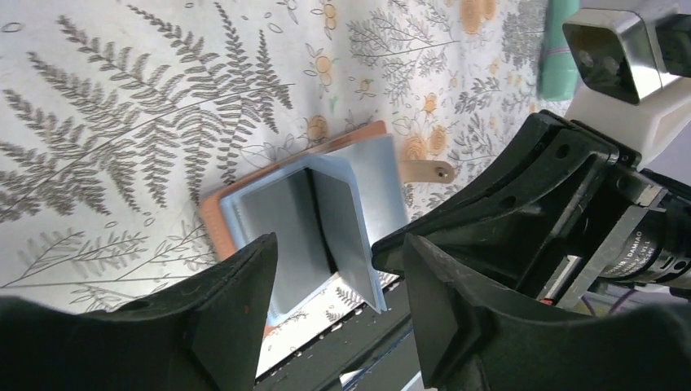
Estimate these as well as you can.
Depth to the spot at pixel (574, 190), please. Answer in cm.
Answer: ~15.9 cm
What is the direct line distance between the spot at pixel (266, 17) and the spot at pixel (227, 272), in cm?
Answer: ~17.2 cm
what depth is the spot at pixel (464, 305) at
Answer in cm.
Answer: ~7.8 cm
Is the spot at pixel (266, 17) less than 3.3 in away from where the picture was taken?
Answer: no
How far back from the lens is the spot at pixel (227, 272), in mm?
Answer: ~97 mm
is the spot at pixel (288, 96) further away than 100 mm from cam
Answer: yes
